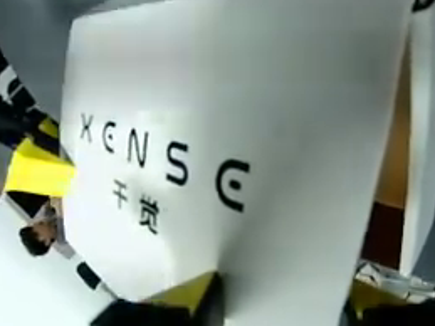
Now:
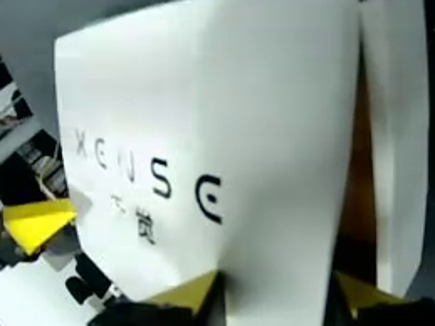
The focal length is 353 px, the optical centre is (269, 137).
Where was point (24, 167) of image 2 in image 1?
hidden
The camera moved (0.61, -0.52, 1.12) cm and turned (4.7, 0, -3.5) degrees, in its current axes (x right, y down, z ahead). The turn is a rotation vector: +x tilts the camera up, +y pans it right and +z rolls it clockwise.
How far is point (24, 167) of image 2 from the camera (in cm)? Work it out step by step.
Same point in image 1: hidden, so can't triangulate
Depth ≈ 164.3 cm
